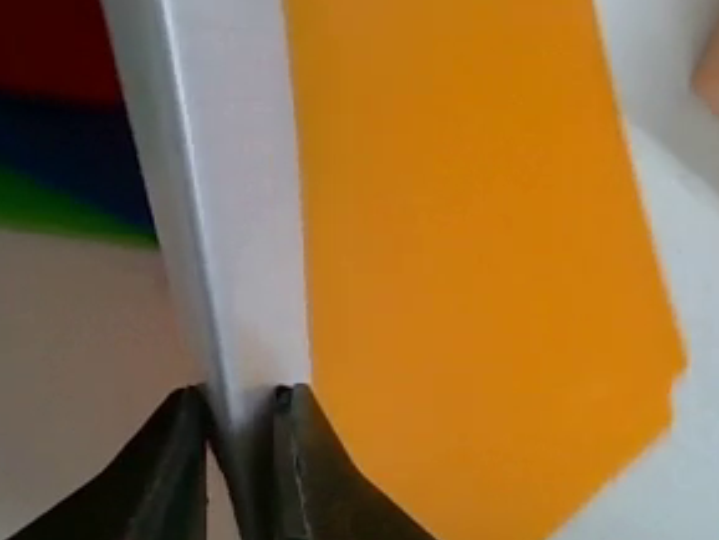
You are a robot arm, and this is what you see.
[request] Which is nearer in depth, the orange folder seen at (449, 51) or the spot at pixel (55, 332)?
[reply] The spot at pixel (55, 332)
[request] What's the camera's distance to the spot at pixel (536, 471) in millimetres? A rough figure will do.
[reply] Roughly 318 millimeters
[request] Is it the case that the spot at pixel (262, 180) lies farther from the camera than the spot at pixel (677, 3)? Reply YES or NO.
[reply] NO
